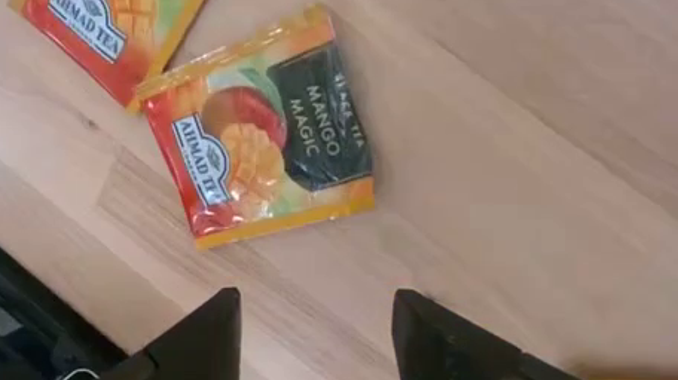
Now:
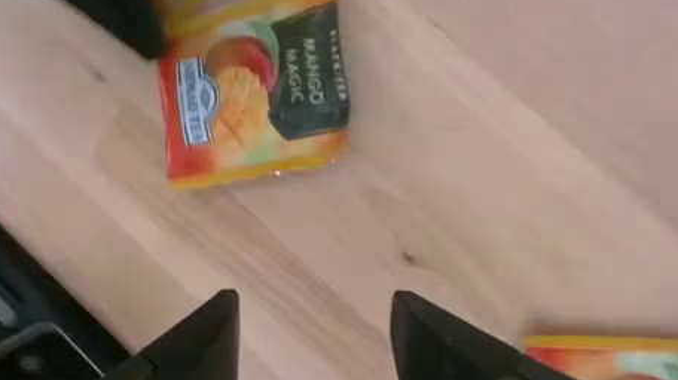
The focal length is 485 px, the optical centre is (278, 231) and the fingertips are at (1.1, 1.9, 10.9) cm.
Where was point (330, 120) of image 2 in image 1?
[351, 168]
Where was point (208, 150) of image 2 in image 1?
[230, 209]
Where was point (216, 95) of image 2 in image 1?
[225, 156]
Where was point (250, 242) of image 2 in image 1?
[272, 289]
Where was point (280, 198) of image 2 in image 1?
[304, 247]
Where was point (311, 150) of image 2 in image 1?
[337, 200]
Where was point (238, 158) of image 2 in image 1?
[262, 213]
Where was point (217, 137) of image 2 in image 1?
[237, 196]
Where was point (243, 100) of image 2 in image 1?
[254, 157]
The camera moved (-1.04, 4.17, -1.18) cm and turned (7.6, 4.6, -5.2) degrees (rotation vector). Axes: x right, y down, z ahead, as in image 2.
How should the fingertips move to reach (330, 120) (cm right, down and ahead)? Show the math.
Same point in image 1: (351, 168)
Lens distortion: small
With the camera's turn undone = (351, 168) rotated by (-7.6, -4.6, 5.2) degrees = (314, 238)
Parallax in y = 238 - 120 = 118 px
Pixels from centre = 238 - 231 = 7 px
Depth = (focal length * move down - pixels from centre * move ahead) / parallax = (485 * 4.17 - 7 * (-1.18)) / 118 = (2022.45 - (-8.26)) / 118 = 2030.71 / 118 = 17.2 cm
Right of the camera = (x - centre x) * depth / focal length = (330 - 278) * 17.2 / 485 = 1.8 cm
Down from the camera = (y - centre y) * depth / focal length = (120 - 231) * 17.2 / 485 = -3.9 cm
Offset = (right, down, depth) - fingertips = (1.8, -3.9, 17.2) - (1.1, 1.9, 10.9) = (0.7, -5.8, 6.3) cm
Between the fingers? no
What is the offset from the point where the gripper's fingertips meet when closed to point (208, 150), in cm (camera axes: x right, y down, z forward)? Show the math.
Same point in image 1: (230, 209)
Lens distortion: small
With the camera's turn undone = (230, 209) rotated by (-7.6, -4.6, 5.2) degrees = (189, 267)
Parallax in y = 267 - 150 = 117 px
Pixels from centre = 267 - 231 = 36 px
Depth = (focal length * move down - pixels from centre * move ahead) / parallax = (485 * 4.17 - 36 * (-1.18)) / 117 = (2022.45 - (-42.48)) / 117 = 2064.93 / 117 = 17.6 cm
Right of the camera = (x - centre x) * depth / focal length = (208 - 278) * 17.6 / 485 = -2.5 cm
Down from the camera = (y - centre y) * depth / focal length = (150 - 231) * 17.6 / 485 = -2.9 cm
Offset = (right, down, depth) - fingertips = (-2.5, -2.9, 17.6) - (1.1, 1.9, 10.9) = (-3.6, -4.8, 6.7) cm
Between the fingers? no
